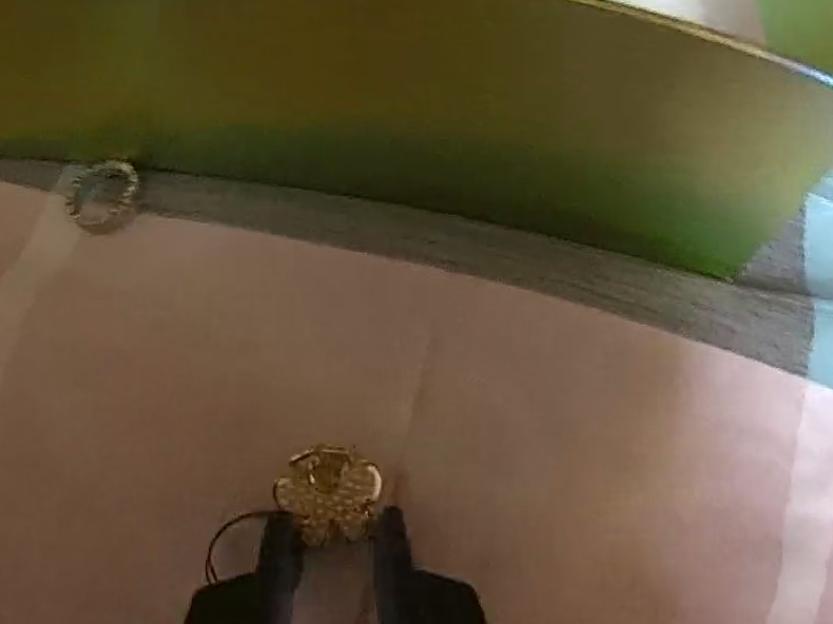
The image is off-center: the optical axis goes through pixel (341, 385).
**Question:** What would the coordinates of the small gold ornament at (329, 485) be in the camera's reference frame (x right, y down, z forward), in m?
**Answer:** [-0.001, 0.024, 0.131]

